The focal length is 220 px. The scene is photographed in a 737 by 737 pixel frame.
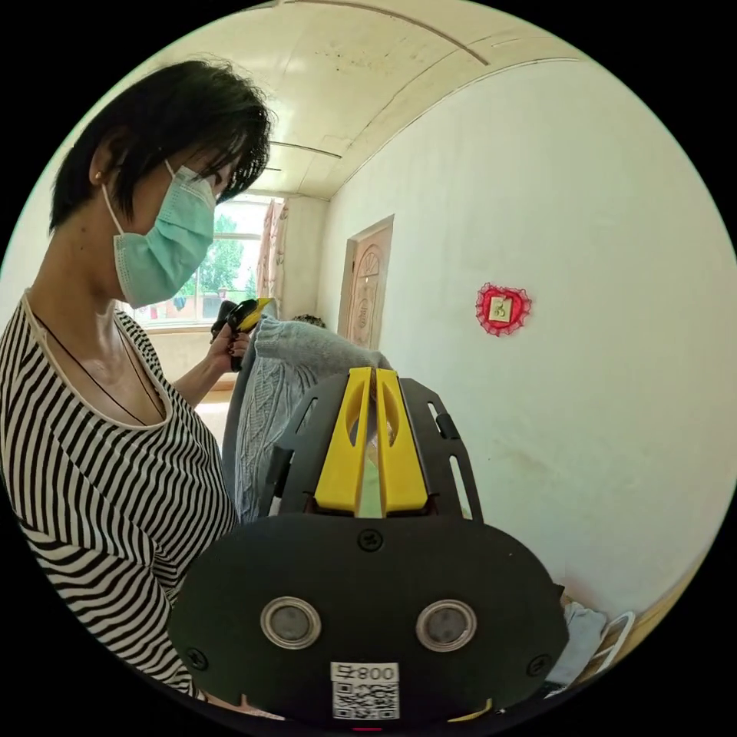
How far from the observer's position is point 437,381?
1265 mm

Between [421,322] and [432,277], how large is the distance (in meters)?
0.30

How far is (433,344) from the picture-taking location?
1275 mm

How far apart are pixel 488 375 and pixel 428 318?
0.53 m

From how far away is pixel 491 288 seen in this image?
2.941 ft

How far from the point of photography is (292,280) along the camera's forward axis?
304.0 centimetres

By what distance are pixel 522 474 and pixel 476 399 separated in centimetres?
43.4

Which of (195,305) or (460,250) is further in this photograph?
(195,305)

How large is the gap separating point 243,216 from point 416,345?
344.8 centimetres

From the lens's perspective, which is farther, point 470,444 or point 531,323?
point 470,444

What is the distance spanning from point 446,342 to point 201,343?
3.32 meters

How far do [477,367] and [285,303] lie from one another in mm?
2968

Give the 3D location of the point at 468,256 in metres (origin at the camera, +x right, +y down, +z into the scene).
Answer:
(0.522, -0.635, 0.976)

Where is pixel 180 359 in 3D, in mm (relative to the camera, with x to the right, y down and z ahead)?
(-2881, -236, 2494)

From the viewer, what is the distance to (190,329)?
2.50 m

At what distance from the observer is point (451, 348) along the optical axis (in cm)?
115.0

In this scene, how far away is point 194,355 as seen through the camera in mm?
2606

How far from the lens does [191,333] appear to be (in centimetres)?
252.4

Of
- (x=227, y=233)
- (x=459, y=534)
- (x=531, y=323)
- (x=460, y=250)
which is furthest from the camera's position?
(x=227, y=233)

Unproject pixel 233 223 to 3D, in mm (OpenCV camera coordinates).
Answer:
(-2169, -2405, 2490)

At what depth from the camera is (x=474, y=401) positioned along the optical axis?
3.377ft

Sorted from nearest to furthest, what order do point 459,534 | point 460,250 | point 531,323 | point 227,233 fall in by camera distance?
point 459,534 < point 531,323 < point 460,250 < point 227,233

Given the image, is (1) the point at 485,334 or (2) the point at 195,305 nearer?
(1) the point at 485,334
